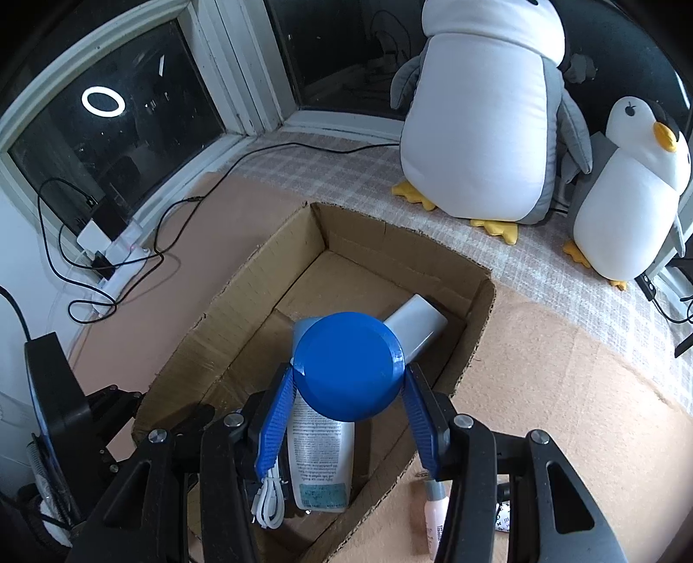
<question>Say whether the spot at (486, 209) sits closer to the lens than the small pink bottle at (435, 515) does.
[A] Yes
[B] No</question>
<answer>[B]</answer>
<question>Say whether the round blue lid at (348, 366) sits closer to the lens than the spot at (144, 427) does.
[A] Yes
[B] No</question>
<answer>[A]</answer>
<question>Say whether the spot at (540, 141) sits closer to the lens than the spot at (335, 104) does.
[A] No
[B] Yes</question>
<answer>[B]</answer>
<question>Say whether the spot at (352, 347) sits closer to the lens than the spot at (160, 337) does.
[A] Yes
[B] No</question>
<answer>[A]</answer>
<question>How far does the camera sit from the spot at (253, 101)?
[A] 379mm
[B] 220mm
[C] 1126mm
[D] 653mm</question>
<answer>[A]</answer>
